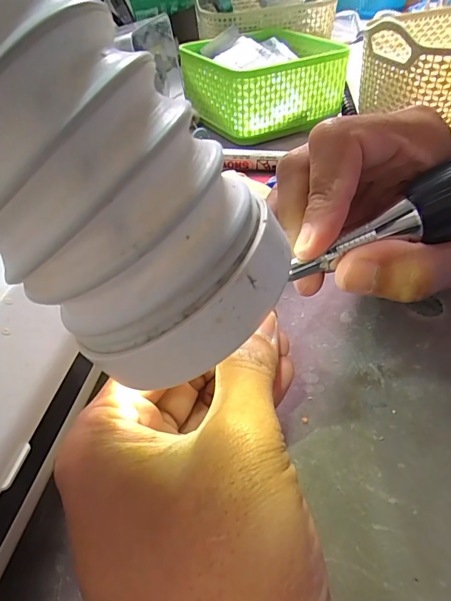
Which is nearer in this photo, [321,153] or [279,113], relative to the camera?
[321,153]

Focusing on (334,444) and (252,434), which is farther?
(334,444)

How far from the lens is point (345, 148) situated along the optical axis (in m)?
0.14

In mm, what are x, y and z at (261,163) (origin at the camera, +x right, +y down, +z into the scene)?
(30, -115, 337)

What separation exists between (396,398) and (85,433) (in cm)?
13.6

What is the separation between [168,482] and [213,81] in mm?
374

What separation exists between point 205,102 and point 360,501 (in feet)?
1.25

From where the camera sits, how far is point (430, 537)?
0.472 ft

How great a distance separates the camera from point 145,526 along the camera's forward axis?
9.1 cm

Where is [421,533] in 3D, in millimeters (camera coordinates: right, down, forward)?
(70, 83, 145)

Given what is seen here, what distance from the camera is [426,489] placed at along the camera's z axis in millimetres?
156

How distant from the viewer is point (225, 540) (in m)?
0.08

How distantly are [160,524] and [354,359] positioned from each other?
13.8 cm

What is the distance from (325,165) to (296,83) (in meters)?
0.27

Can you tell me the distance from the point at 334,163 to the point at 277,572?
0.12 meters

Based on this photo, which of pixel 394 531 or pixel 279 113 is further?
pixel 279 113

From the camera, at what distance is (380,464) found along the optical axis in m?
0.16

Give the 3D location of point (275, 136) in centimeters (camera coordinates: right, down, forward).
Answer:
(4.8, -15.8, 39.0)

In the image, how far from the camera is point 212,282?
0.09 meters

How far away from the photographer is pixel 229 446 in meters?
0.10

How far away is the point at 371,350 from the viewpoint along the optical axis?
204mm

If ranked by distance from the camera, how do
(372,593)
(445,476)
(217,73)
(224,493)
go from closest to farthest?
(224,493), (372,593), (445,476), (217,73)

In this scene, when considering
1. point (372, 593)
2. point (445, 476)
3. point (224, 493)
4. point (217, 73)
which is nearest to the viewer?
point (224, 493)
